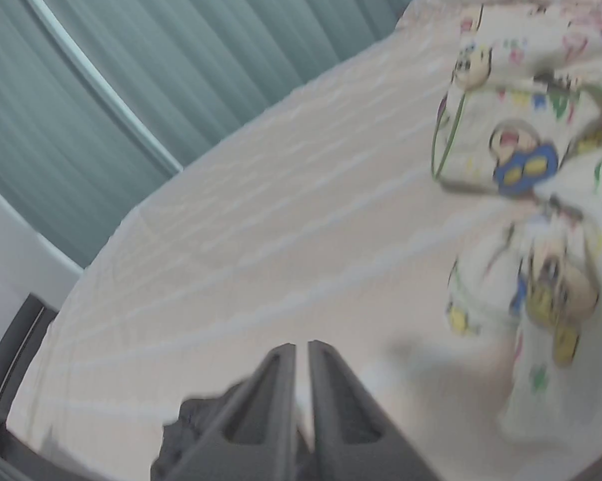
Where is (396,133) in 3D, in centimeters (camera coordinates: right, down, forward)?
(11.6, -12.7, 28.6)

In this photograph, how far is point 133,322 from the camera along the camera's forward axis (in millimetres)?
347

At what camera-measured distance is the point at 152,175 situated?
1.384 meters

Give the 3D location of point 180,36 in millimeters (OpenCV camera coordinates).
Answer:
(-572, -949, 921)

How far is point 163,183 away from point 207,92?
2.033ft

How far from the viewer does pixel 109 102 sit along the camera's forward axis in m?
1.059

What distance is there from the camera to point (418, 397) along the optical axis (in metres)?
0.117

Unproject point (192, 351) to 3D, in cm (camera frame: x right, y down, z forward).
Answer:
(-10.5, 11.2, 23.7)

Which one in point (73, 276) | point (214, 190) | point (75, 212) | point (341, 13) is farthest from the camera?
point (73, 276)

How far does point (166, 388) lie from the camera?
21.9 centimetres

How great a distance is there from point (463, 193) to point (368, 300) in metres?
0.110

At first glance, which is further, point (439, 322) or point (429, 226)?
point (429, 226)

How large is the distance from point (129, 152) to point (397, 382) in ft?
5.462

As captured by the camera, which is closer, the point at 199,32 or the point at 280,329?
the point at 280,329

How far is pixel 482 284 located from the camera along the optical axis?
0.093 metres

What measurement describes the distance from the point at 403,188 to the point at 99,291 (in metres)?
0.742

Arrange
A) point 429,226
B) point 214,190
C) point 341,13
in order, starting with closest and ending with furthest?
point 429,226 < point 214,190 < point 341,13

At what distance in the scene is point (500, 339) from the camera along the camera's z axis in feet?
0.357

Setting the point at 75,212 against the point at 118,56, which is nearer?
the point at 118,56

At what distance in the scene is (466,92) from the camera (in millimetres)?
115

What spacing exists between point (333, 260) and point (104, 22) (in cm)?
157.7

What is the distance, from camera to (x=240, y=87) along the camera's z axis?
1121 millimetres

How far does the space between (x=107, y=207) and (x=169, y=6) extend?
1344mm
